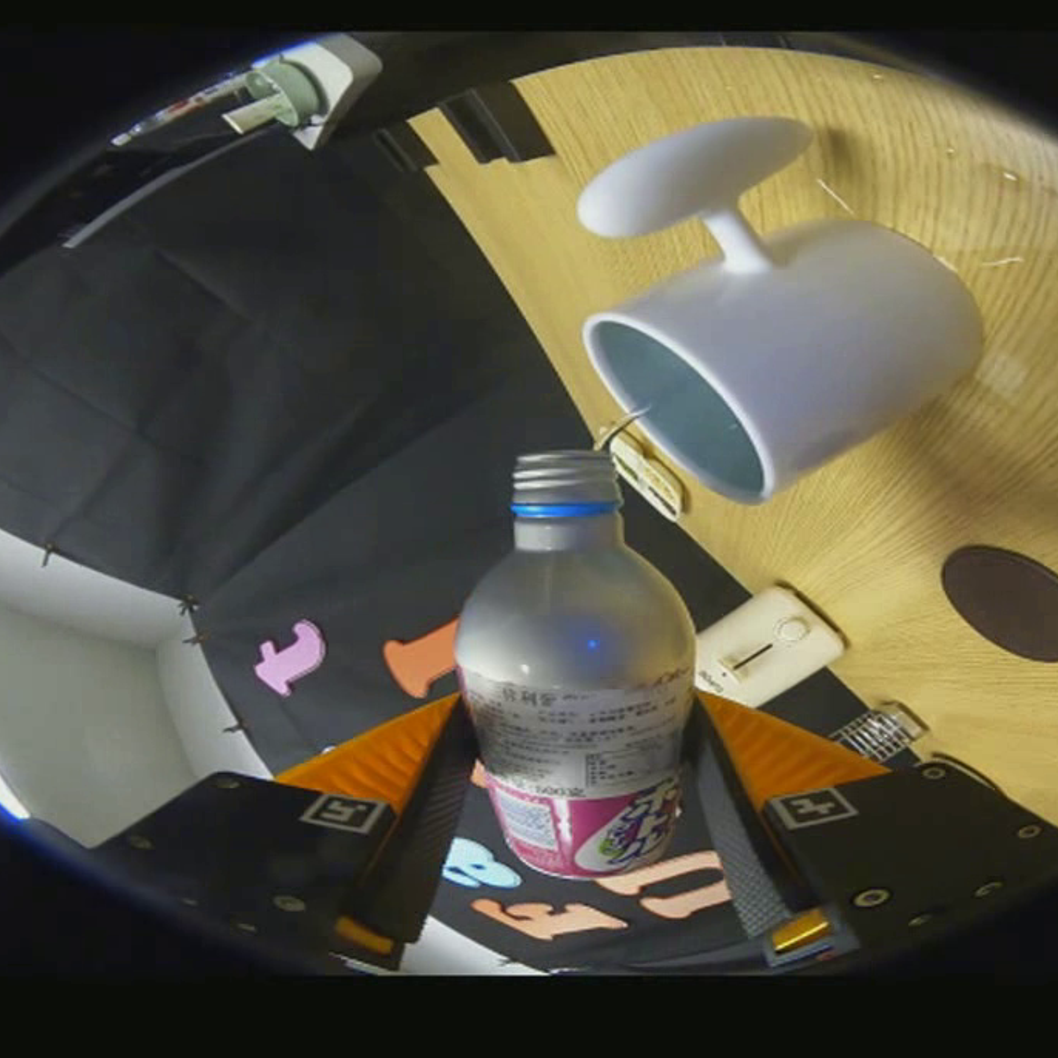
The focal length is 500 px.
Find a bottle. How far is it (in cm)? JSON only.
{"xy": [574, 637], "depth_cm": 10.5}
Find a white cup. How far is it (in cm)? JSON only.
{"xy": [807, 336], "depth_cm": 8.8}
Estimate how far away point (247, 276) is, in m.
0.487
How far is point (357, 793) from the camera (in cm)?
8.4
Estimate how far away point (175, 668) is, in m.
1.535
